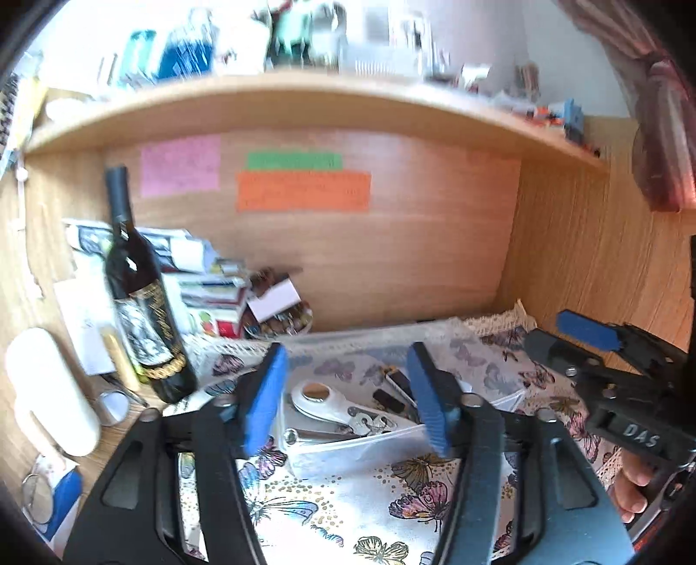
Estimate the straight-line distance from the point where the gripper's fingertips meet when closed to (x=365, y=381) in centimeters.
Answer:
23.9

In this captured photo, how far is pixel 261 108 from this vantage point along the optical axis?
0.209 meters

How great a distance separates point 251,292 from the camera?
362 millimetres

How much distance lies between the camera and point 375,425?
254 millimetres

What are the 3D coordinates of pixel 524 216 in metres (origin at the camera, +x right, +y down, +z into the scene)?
(0.349, -0.127, 0.434)

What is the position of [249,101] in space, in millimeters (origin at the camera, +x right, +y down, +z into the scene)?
(-85, -155, 181)

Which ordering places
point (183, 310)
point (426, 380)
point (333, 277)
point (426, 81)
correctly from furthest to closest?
1. point (333, 277)
2. point (183, 310)
3. point (426, 81)
4. point (426, 380)

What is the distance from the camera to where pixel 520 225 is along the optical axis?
448 mm

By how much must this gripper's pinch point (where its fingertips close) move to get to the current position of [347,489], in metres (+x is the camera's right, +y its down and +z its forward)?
(-0.001, 0.164, 0.067)

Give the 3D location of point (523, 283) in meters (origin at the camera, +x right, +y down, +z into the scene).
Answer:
(0.348, 0.004, 0.450)

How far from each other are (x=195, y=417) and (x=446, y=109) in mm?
253

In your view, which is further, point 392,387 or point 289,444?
point 392,387

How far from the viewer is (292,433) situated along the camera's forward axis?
0.181 metres

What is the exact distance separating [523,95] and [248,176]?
46.9cm

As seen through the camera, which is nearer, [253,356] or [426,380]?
[426,380]

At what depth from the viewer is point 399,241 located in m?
0.448

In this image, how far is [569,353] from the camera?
0.103 meters

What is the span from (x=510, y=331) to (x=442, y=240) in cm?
22.3

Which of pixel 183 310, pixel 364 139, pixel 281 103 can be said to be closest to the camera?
pixel 281 103

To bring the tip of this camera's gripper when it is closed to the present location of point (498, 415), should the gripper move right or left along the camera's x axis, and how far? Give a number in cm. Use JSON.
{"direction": "right", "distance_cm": 4.8}

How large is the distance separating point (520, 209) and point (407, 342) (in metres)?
0.349

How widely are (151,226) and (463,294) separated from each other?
0.601 metres

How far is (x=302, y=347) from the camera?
0.368 m

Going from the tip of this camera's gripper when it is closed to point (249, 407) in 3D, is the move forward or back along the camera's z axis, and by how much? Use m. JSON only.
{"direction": "back", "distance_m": 0.052}

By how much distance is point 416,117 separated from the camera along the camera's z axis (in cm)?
23.4

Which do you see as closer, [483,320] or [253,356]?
[253,356]

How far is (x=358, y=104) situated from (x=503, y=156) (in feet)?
1.193
